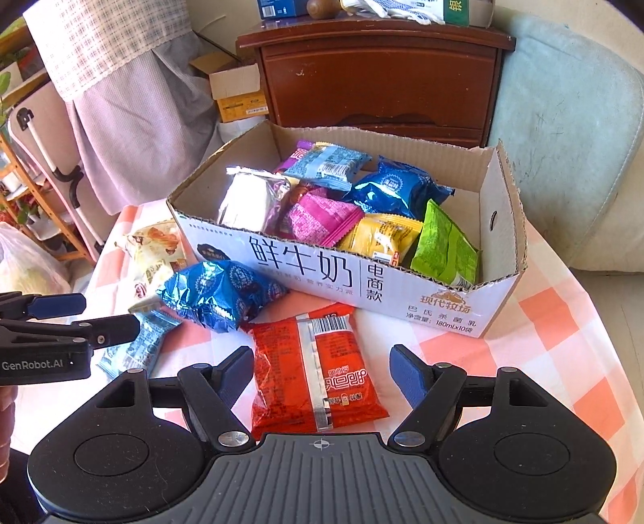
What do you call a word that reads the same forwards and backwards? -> A word that reads the same in both directions is called a palindrome.
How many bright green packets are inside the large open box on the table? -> There is one bright green packet in the box.
Seen from the camera, which is farther off, point 132,129 or the box at 362,278? -> Point 132,129
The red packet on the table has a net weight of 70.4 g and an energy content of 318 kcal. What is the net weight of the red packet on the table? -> 70.4 g
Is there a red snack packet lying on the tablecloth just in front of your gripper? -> Yes, there is.
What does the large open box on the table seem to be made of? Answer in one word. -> Cardboard
